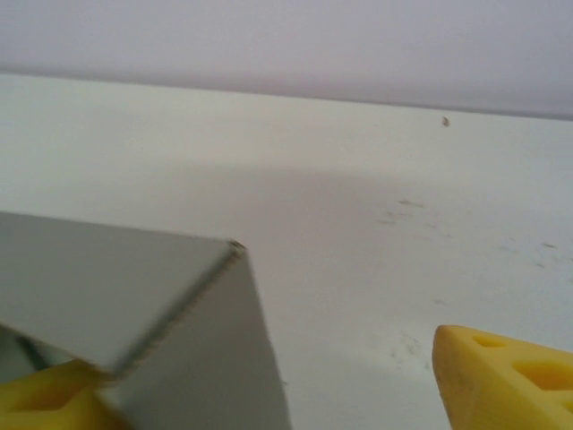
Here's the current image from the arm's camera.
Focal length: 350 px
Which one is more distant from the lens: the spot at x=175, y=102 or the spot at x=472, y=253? the spot at x=175, y=102
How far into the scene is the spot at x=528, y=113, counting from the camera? 39.0 cm
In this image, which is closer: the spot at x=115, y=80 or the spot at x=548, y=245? the spot at x=548, y=245
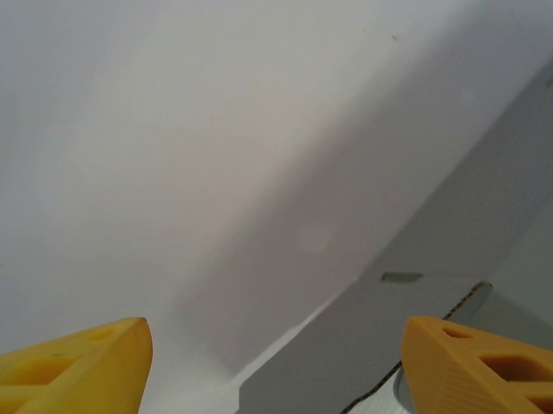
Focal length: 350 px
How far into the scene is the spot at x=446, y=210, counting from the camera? 21.1 cm
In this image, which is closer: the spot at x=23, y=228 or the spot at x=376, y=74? the spot at x=23, y=228
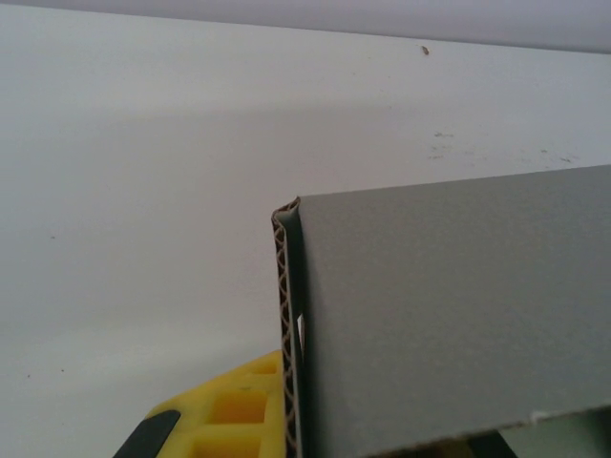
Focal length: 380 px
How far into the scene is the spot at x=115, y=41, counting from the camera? 31.8 cm
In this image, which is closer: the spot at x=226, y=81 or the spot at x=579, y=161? the spot at x=226, y=81
